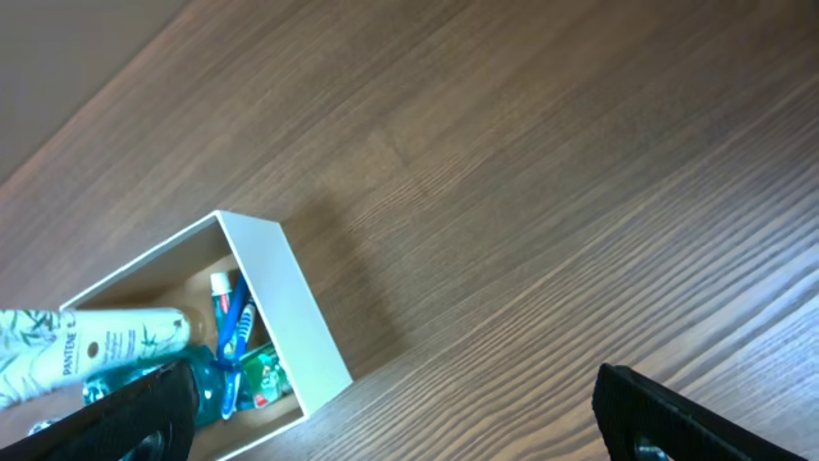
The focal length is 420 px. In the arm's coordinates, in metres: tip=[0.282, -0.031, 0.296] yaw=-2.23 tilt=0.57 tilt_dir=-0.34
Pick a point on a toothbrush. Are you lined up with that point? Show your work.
Toothbrush: pixel (246, 320)
Going straight down, the gripper lands at: (470, 301)
Gap right in the picture ~ -0.224 m
Gap up in the picture ~ -0.024 m
Picture right, in the arm's axes = (cos(yaw), sin(yaw)) = (cos(-2.23), sin(-2.23)) = (-0.612, -0.790)
Picture up, in the arm's axes = (-sin(yaw), cos(yaw)) = (0.790, -0.612)
Move = gap right * picture right + gap up * picture up = -0.224 * (-0.612, -0.790) + (-0.024) * (0.790, -0.612) = (0.118, 0.192) m
Target = tip + move = (0.282, -0.031) + (0.118, 0.192) = (0.400, 0.161) m
Length of the move = sqrt(0.118**2 + 0.192**2) = 0.225 m
Lined up (within 0.02 m)? 0.225 >= 0.02, so no
